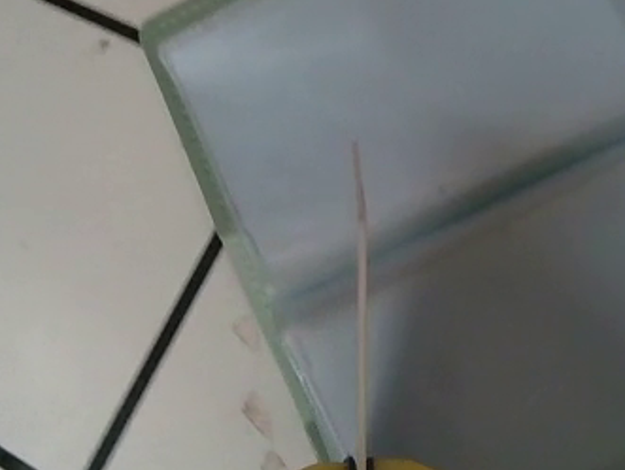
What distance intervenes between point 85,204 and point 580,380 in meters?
0.116

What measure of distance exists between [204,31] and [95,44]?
3.4 cm

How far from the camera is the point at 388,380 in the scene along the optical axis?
14.5 centimetres

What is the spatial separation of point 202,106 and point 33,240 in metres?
0.053

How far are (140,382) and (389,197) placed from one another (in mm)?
68

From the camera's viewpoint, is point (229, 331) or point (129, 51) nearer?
point (229, 331)

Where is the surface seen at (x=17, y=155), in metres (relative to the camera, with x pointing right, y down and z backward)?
(-0.071, -0.019, -0.184)

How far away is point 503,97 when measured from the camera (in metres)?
0.158

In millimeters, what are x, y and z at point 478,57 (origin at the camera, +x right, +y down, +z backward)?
(36, -39, -161)

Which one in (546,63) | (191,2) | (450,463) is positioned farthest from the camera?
(191,2)

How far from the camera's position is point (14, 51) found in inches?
7.50

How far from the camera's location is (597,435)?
0.135m

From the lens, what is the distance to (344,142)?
0.161m

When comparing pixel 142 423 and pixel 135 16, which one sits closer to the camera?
pixel 142 423

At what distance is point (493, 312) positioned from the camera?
0.145 m

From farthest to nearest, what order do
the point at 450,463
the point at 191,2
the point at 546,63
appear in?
the point at 191,2 > the point at 546,63 > the point at 450,463

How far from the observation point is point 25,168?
18.3 cm

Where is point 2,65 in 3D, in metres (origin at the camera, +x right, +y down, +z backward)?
(-0.078, -0.043, -0.190)

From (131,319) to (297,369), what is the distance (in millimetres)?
41

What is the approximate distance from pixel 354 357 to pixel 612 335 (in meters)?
0.051

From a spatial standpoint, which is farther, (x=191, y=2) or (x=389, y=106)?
(x=191, y=2)

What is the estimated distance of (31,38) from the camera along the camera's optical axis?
0.625ft

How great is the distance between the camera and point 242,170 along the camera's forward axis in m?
0.163
